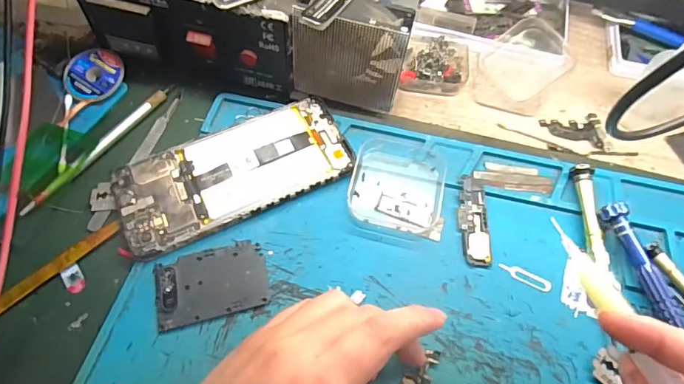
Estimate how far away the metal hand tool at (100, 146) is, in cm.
33.3
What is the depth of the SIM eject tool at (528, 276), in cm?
29.5
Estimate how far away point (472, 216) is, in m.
0.312
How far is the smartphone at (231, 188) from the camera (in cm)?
32.2
